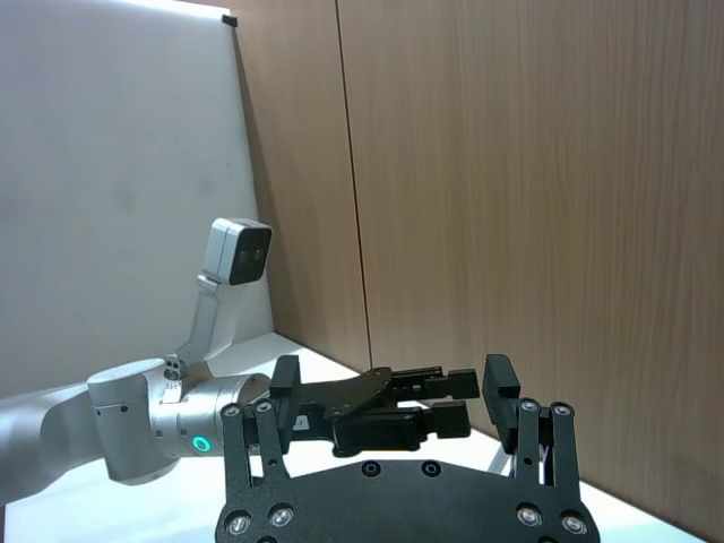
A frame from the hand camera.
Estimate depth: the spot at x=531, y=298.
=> The spot at x=531, y=298 sits about 19.1 inches away.
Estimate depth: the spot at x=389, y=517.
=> The spot at x=389, y=517 sits about 4.2 inches away.
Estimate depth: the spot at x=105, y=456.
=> The spot at x=105, y=456 sits about 13.1 inches away.
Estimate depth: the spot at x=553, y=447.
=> The spot at x=553, y=447 sits about 5.4 inches away.
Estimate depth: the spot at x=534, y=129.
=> The spot at x=534, y=129 sits about 17.3 inches away.
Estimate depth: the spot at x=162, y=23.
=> The spot at x=162, y=23 sits about 31.9 inches away.
